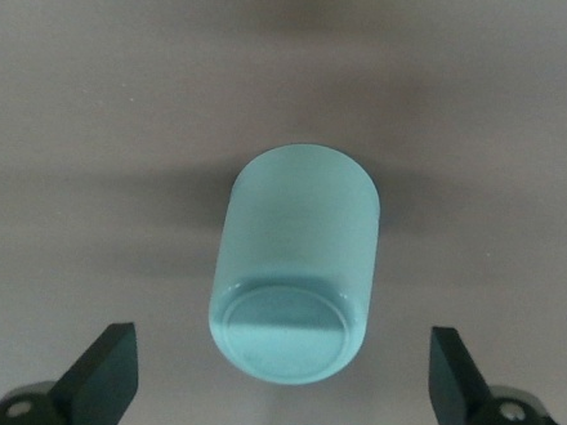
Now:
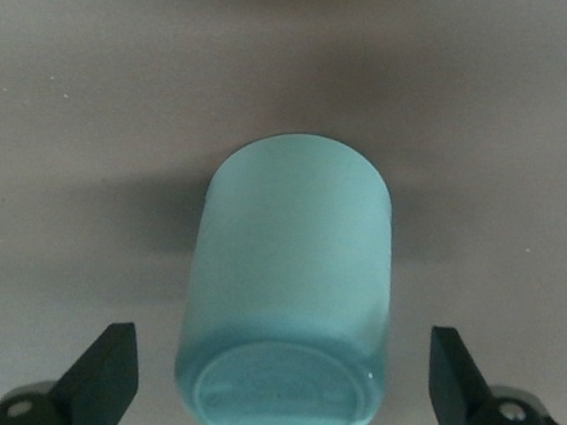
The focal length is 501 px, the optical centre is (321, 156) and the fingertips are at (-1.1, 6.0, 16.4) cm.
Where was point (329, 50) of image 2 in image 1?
[341, 80]
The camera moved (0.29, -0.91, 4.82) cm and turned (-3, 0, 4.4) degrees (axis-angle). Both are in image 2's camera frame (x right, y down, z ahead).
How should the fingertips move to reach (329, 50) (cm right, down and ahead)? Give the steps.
Match in image 1: (341, 80)
Lens distortion: small
Corrected for the turn = (341, 80) rotated by (3, 0, -4.4) degrees = (334, 52)
Parallax in x = 334 − 329 = 5 px, too small to triangulate
Estimated depth ≈ 17.0 cm
Right of the camera = (x − centre x) × depth / focal length = (329 − 321) × 17.0 / 501 = 0.3 cm
Down from the camera = (y − centre y) × depth / focal length = (50 − 156) × 17.0 / 501 = -3.6 cm
Offset = (right, down, depth) − fingertips = (0.3, -3.6, 17.0) − (-1.1, 6.0, 16.4) = (1.4, -9.6, 0.6) cm
Would closing now pinch that exact spot? no
